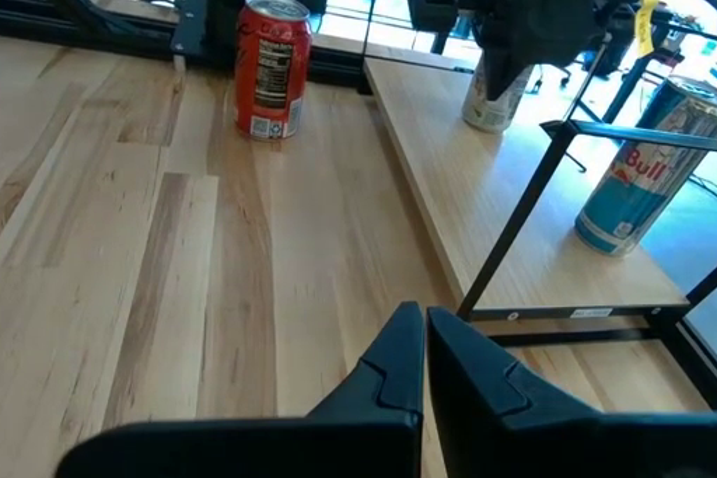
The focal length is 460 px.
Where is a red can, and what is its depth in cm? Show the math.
Location: (275, 32)
Endpoints: (237, 64), (306, 68)
Size in the image = √((306 − 237)² + (68 − 64)²) = 69 px
Real size ≈ 6.0 cm
Depth = focal length × real size / size in the image = 460 × 6.0 / 69 = 40.0 cm
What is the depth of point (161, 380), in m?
0.254
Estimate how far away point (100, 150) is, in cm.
38.4
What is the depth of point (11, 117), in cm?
38.8
